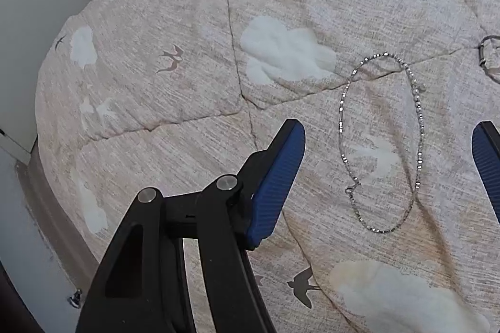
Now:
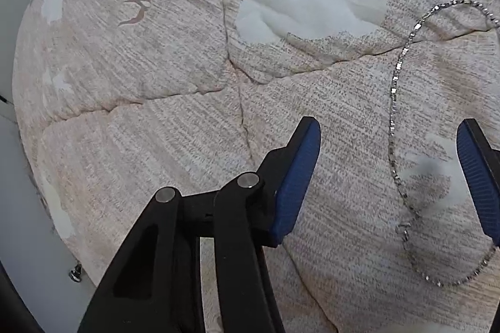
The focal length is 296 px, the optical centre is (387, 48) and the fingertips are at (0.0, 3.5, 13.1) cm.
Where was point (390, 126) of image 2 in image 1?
[339, 129]
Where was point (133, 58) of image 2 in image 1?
[172, 94]
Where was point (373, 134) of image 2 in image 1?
[329, 133]
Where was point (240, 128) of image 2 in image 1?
[250, 134]
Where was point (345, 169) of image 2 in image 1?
[313, 153]
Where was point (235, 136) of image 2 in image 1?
[247, 138]
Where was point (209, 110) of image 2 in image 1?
[231, 124]
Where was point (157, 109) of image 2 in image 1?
[192, 126]
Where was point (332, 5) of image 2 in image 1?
[304, 60]
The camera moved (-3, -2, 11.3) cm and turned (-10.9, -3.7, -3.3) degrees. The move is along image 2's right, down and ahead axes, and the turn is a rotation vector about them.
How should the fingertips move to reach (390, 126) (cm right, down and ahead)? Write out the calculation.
In image 1: (339, 129)
Lens distortion: small
Corrected for the turn = (339, 129) rotated by (10.9, 3.7, 3.3) degrees = (357, 68)
Shift in y = 68 - 126 = -58 px
Pixels from centre = 68 - 48 = 20 px
Depth = (focal length * move down - pixels from centre * move ahead) / shift = (296 * (-2) - 20 * 11.3) / (-58) = (-592 - 226) / (-58) = -818 / (-58) = 14.1 cm
Right of the camera = (x - centre x) * depth / focal length = (390 - 387) * 14.1 / 296 = 0.1 cm
Down from the camera = (y - centre y) * depth / focal length = (126 - 48) * 14.1 / 296 = 3.7 cm
Offset = (right, down, depth) - fingertips = (0.1, 3.7, 14.1) - (0.0, 3.5, 13.1) = (0.1, 0.2, 1.0) cm
Between the fingers? maybe
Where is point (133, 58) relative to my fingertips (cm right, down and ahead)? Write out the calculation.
In image 1: (172, 94)
Lens distortion: too large to triangulate
Estimated depth ~ 15.3 cm
Right of the camera ~ -18.2 cm
Down from the camera ~ 0.7 cm
Offset = (right, down, depth) - fingertips = (-18.2, 0.7, 15.3) - (0.0, 3.5, 13.1) = (-18.2, -2.8, 2.2) cm
Between the fingers? no
